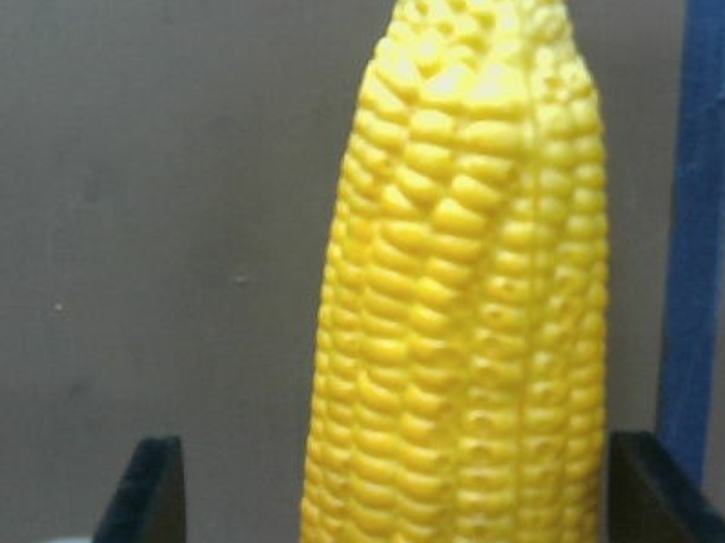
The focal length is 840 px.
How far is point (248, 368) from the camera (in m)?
0.172
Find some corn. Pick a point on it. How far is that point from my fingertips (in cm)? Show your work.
Where the fingertips would meet: pixel (390, 467), depth ≈ 16.0 cm
Corn: pixel (456, 434), depth ≈ 12.1 cm
Forward = object depth - fingertip depth = 12.1 - 16.0 = -3.9 cm
Right of the fingertips ≈ 0.7 cm
Down from the fingertips ≈ -1.9 cm
Distance = sqrt(forward^2 + right^2 + down^2) = sqrt((-3.9)^2 + 0.7^2 + (-1.9)^2) = 4.4 cm
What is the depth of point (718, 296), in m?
0.158
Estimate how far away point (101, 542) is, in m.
0.116
